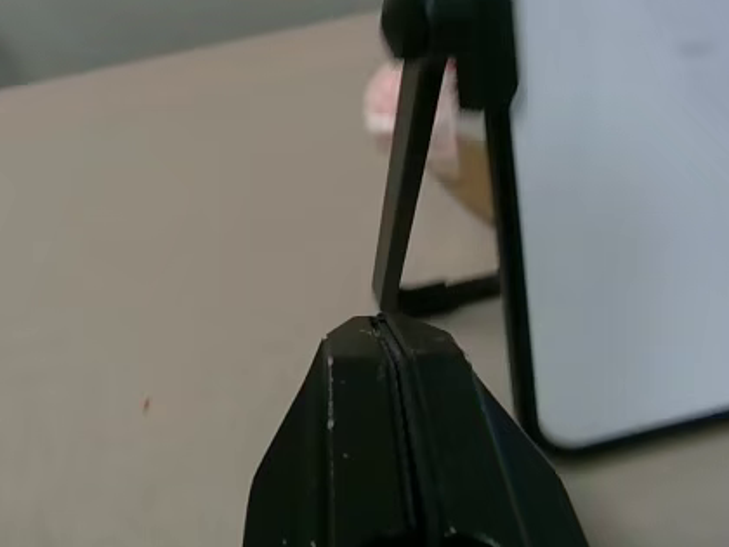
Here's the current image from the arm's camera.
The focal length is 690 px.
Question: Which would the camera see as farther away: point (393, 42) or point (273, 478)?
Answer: point (393, 42)

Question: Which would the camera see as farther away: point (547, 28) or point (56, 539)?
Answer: point (56, 539)

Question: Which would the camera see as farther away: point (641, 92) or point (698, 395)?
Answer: point (698, 395)

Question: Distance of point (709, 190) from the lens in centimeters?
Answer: 15.4

